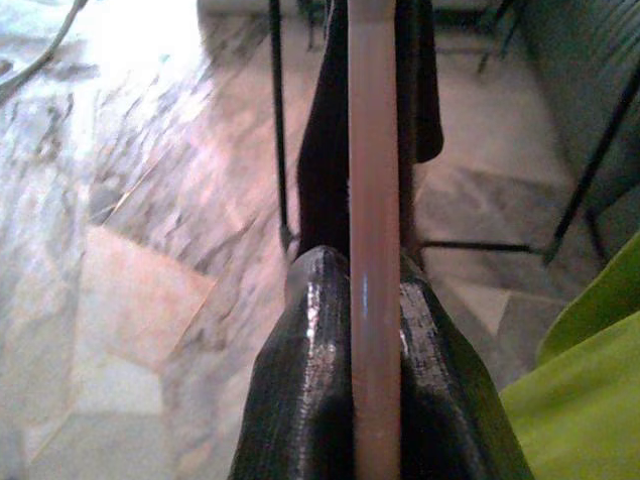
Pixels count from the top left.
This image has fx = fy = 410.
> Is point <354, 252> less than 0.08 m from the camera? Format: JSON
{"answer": true}
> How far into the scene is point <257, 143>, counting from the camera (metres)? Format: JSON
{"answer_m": 1.002}
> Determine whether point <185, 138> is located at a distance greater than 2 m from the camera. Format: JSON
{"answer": false}
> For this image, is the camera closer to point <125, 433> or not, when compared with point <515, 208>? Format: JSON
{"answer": true}
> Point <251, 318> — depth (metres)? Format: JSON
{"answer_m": 0.794}
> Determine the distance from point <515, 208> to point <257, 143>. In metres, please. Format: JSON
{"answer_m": 0.616}
